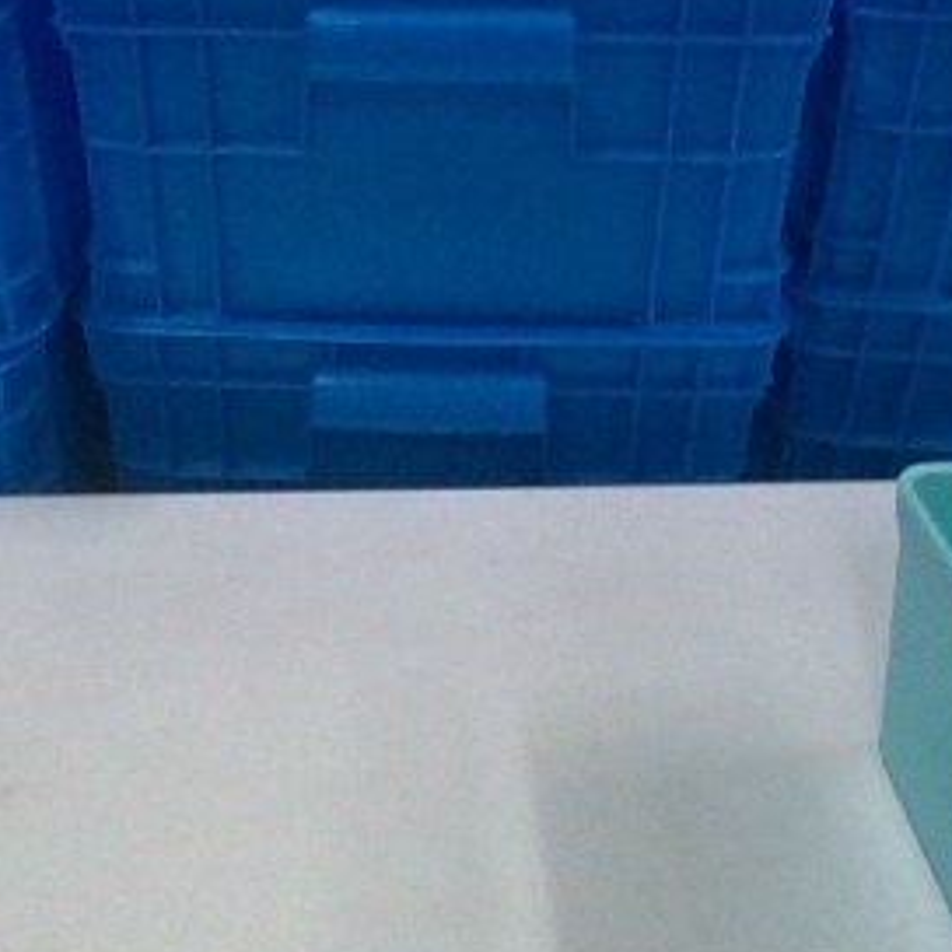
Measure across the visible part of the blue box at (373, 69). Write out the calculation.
Physical size ≈ 28.9 cm
Endpoints: (78, 69), (806, 69)
Size in the image = 806 - 78 = 728 px
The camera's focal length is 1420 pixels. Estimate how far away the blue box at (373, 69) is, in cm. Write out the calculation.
Depth = focal length × physical size / size in the image = 1420 × 28.9 / 728 = 56.4 cm
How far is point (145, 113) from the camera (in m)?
0.569
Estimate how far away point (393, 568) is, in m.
0.552
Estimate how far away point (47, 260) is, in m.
0.599
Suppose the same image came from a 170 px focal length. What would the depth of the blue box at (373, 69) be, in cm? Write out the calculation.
Depth = focal length × physical size / size in the image = 170 × 28.9 / 728 = 6.7 cm
